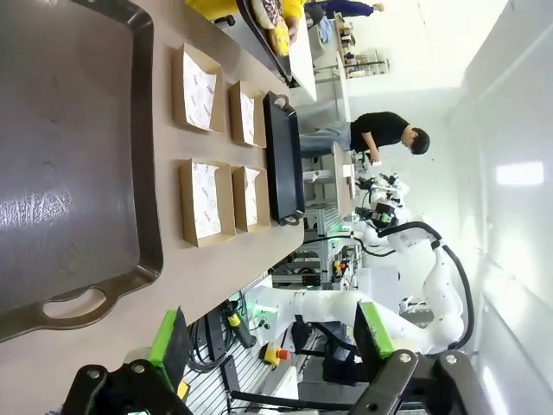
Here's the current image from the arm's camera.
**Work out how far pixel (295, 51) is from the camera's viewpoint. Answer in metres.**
1.36

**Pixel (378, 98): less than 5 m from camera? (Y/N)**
Y.

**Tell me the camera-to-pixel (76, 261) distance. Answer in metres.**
0.29

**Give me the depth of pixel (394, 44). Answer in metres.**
3.98

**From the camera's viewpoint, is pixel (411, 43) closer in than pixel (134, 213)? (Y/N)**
N.

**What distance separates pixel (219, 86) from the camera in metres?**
0.58

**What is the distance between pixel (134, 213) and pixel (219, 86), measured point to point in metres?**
0.33

